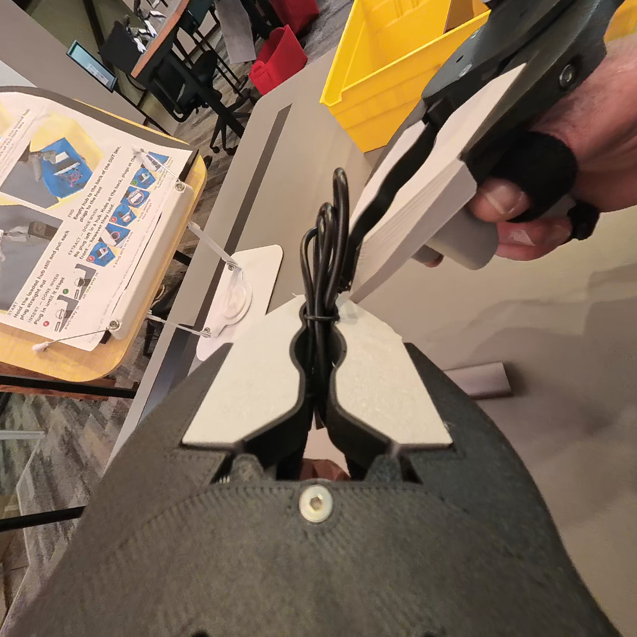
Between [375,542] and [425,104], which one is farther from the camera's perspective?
[425,104]

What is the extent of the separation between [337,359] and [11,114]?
551mm

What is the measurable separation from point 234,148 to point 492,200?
119.86 inches

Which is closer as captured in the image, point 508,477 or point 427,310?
point 508,477

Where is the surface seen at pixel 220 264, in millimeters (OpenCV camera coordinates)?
(-215, -119, 584)

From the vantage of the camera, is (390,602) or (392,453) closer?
(390,602)

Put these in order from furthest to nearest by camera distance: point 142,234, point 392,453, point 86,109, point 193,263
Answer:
point 193,263, point 86,109, point 142,234, point 392,453

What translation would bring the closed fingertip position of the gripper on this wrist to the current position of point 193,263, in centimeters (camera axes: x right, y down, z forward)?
(-31.0, -12.7, 52.0)

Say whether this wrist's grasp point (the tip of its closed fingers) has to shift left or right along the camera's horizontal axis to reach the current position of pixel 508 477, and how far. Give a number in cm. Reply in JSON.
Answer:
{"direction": "right", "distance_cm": 4.0}

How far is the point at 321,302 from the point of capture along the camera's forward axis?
0.352 feet

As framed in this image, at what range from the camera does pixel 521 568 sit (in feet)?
0.136

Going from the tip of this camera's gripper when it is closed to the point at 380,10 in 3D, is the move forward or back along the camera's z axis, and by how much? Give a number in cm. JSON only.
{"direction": "forward", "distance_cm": 26.0}

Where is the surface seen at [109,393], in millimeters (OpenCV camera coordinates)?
(-1347, 485, 1726)

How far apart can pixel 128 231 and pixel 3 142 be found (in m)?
0.193

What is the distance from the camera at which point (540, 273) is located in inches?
9.35

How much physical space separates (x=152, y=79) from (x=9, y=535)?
4298mm

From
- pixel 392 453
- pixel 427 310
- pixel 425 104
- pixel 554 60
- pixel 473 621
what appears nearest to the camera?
pixel 473 621

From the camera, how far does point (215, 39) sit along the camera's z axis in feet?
15.716

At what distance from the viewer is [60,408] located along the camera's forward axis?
3.039m

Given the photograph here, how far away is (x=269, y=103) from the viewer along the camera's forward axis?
728 millimetres

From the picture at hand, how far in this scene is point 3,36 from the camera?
14.654 feet

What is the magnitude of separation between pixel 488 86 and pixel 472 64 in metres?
0.026

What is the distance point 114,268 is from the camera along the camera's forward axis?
324 millimetres

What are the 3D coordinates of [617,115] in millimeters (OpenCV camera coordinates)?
(114, -77, 102)

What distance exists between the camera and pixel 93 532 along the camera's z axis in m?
0.049

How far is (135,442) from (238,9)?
396.2 cm

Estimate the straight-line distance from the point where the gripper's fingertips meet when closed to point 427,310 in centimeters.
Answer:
18.4
